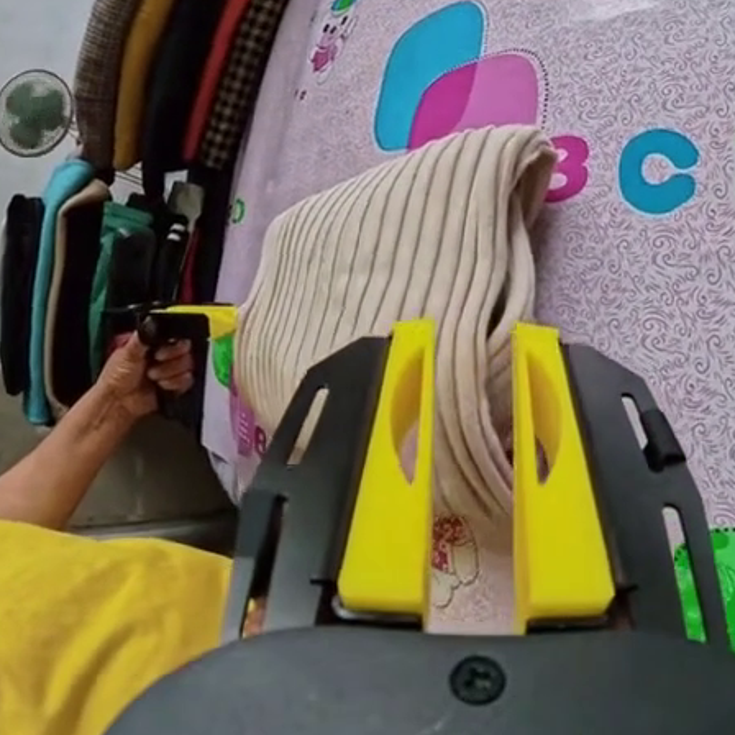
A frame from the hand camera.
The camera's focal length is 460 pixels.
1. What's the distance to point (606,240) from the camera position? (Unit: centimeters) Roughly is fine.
23
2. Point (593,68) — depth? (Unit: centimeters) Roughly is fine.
23
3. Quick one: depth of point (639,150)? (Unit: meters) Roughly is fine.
0.21
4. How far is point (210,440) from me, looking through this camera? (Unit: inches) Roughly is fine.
36
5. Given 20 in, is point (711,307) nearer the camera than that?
Yep
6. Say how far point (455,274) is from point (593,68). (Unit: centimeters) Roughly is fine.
17
